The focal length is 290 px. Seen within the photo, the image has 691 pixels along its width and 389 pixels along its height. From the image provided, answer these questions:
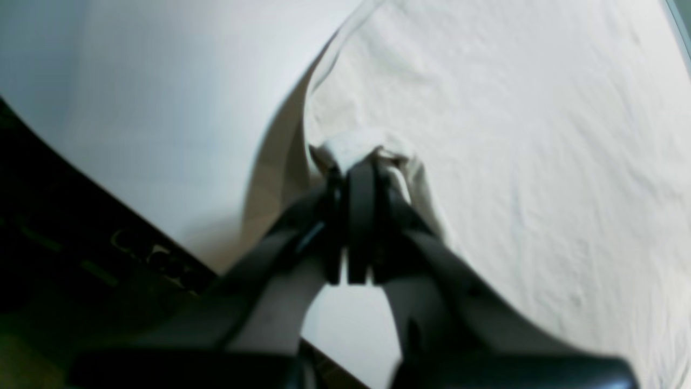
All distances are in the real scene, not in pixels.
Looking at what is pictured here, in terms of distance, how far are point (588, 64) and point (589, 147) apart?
8.2 centimetres

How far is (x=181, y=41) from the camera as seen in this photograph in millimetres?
141

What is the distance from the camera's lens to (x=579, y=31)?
0.914 ft

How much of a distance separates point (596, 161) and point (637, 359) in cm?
22.3

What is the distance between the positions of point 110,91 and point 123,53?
0.019 metres

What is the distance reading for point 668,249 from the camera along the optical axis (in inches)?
13.56

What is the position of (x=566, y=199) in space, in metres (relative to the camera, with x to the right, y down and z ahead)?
(0.190, 0.002, 0.258)

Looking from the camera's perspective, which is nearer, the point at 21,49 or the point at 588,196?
the point at 21,49

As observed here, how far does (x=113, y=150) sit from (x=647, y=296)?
49.0 centimetres

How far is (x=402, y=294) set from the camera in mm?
84

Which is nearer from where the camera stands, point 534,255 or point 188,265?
point 188,265

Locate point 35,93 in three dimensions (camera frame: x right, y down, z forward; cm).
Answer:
(-12.9, -4.3, 11.8)

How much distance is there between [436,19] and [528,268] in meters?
0.200

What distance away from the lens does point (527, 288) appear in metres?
0.231

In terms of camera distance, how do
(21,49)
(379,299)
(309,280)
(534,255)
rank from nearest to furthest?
(309,280) → (21,49) → (379,299) → (534,255)

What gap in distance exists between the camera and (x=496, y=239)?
0.719 ft

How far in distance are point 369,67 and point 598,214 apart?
26.7 cm

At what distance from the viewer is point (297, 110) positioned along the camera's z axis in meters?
0.162

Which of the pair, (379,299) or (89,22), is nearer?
(89,22)

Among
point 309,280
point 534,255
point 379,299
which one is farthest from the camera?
point 534,255

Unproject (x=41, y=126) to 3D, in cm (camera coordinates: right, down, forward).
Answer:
(-12.7, -2.9, 11.8)

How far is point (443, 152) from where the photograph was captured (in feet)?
0.661

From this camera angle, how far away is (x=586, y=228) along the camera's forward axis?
270 millimetres
